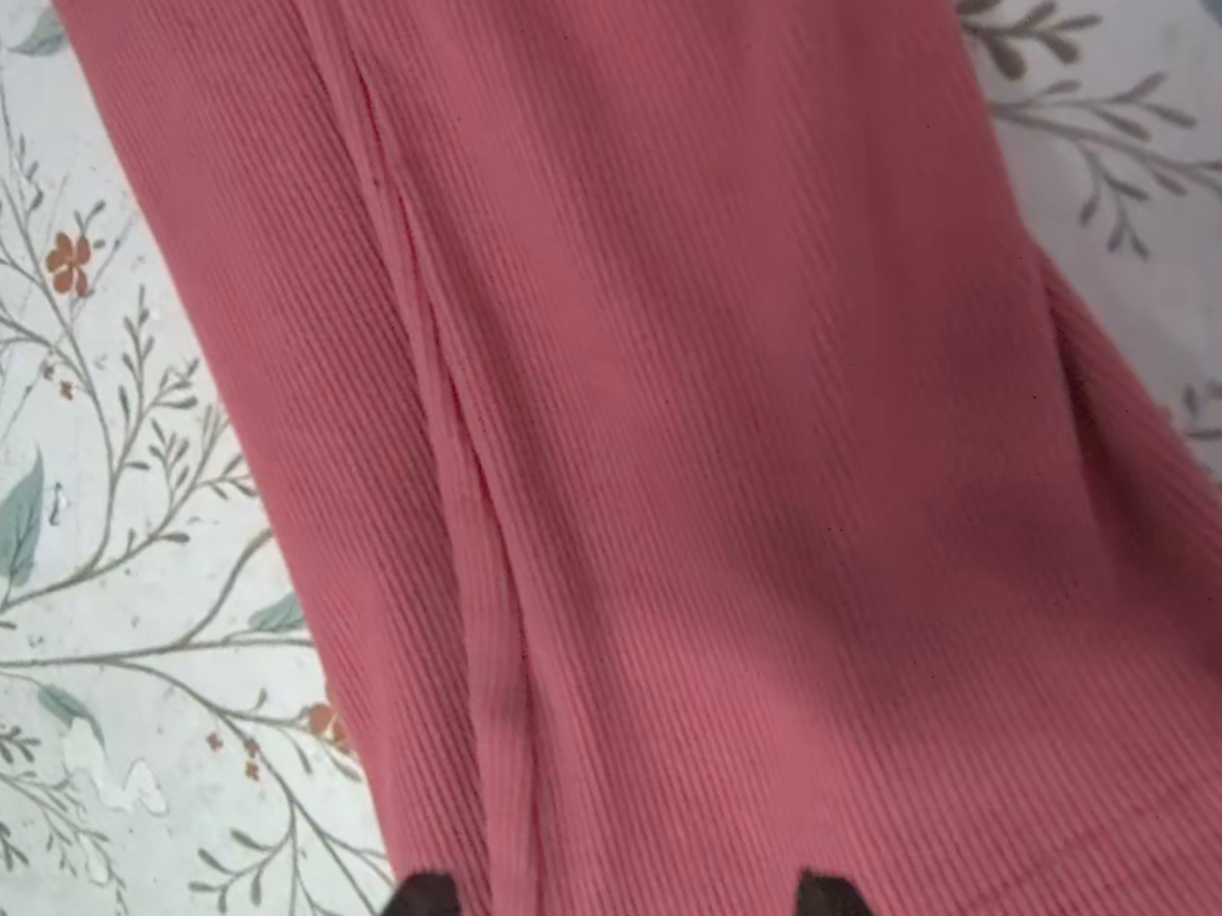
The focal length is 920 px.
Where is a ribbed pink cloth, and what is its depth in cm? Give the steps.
Pixel: (768, 555)
Opposite edges: (240, 433), (992, 136)
Span in pixels = sqrt((992 - 240)^2 + (433 - 136)^2) = 809 px
Actual span: about 13.2 cm
Distance = focal length * actual span / span in pixels = 920 * 13.2 / 809 = 15.0 cm
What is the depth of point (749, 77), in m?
0.132
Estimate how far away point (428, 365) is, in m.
0.148
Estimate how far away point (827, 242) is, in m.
0.130
